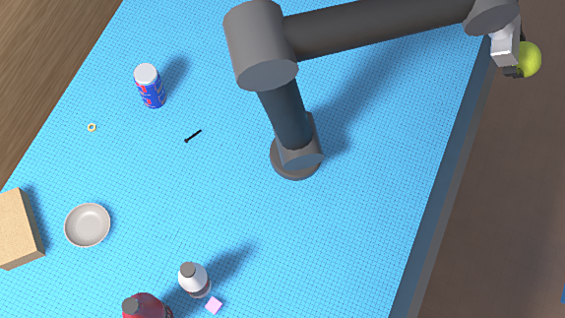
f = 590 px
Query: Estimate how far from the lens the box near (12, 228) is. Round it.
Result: The z-distance from the camera to the box near (12, 228) is 1.3 meters.
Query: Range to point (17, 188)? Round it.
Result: Point (17, 188) is at a depth of 1.4 meters.
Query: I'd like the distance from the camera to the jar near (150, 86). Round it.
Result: Seen from the camera, the jar near (150, 86) lies at a depth of 1.4 meters.
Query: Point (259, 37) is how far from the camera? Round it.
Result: From the viewpoint of this photo, point (259, 37) is 0.9 meters away.
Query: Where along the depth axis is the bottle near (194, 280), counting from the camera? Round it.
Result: The camera sees the bottle near (194, 280) at a depth of 1.2 meters.
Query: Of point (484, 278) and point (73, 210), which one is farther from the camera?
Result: Out of point (73, 210) and point (484, 278), the one further from the camera is point (484, 278).
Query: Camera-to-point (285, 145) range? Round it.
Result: The photo places point (285, 145) at a depth of 1.3 meters.
